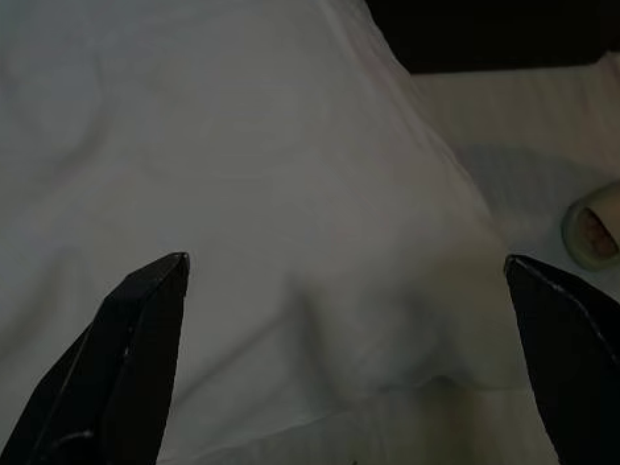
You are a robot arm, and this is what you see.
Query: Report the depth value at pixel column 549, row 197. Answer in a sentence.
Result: From the viewpoint of this photo, pixel column 549, row 197 is 839 mm away.
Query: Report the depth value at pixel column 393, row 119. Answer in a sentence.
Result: From the viewpoint of this photo, pixel column 393, row 119 is 256 mm away.
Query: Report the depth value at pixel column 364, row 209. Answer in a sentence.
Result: From the viewpoint of this photo, pixel column 364, row 209 is 239 mm away.
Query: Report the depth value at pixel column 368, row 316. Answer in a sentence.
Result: From the viewpoint of this photo, pixel column 368, row 316 is 243 mm away.
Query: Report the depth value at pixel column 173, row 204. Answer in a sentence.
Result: From the viewpoint of this photo, pixel column 173, row 204 is 235 mm away.
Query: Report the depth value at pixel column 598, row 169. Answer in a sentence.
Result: From the viewpoint of this photo, pixel column 598, row 169 is 869 mm away.
